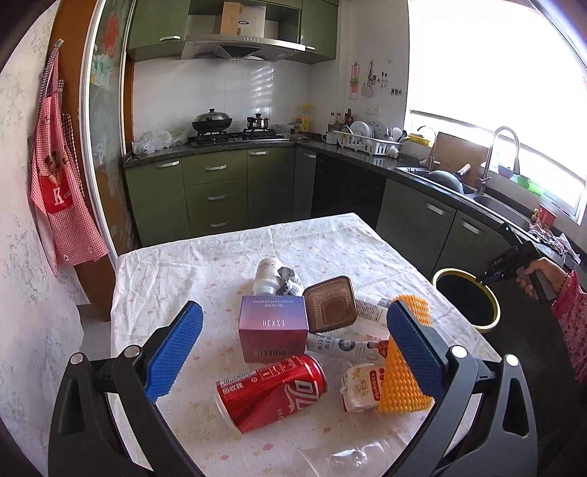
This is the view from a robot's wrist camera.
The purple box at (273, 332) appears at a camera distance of 23.5 centimeters.
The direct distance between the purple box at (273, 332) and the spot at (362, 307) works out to 12.9 centimeters.
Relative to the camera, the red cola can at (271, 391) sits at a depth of 18.2 centimeters.
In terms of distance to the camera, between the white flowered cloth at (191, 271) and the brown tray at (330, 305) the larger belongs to the white flowered cloth.
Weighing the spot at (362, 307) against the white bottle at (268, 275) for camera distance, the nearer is the spot at (362, 307).
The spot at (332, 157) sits 134.7 centimeters from the camera.
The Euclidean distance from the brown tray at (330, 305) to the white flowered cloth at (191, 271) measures 28.3 centimeters.
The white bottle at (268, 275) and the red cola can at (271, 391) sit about 20.1 centimeters from each other.
